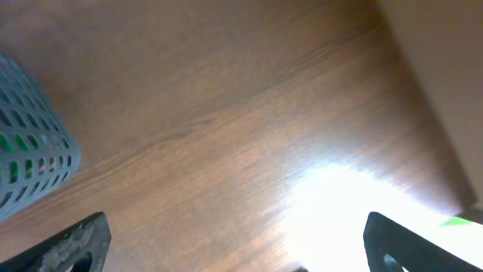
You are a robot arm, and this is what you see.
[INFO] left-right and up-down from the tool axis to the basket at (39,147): 24.6 centimeters to the left / 6.6 centimeters down
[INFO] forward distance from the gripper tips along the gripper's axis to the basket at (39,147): 19.0 centimeters
